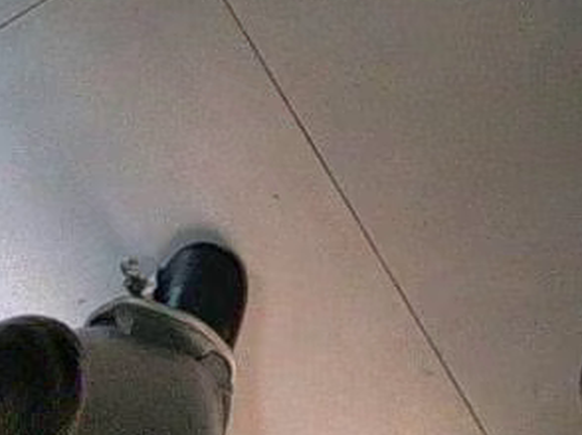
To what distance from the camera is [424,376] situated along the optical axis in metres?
0.60

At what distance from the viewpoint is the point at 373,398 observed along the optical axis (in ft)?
1.97

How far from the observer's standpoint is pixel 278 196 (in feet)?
1.91

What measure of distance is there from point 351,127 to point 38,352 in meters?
0.51

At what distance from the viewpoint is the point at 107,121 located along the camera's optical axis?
0.57 m

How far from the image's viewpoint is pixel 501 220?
23.47 inches

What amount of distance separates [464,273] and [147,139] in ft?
0.83

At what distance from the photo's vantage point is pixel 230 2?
0.57m

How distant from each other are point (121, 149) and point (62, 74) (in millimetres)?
67

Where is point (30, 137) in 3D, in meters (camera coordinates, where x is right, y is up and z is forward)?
(-0.188, 0.056, 0.572)

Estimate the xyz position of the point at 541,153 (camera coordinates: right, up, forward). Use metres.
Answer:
(0.182, 0.045, 0.594)

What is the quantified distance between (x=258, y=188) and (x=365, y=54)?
0.12 metres

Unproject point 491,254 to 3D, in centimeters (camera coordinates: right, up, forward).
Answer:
(14.8, -2.9, 59.8)

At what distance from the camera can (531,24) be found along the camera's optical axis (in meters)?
0.58

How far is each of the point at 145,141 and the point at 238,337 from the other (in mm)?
159

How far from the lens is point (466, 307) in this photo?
1.968 ft

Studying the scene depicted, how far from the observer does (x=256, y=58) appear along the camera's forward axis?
0.57 meters

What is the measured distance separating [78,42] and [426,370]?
1.150 feet
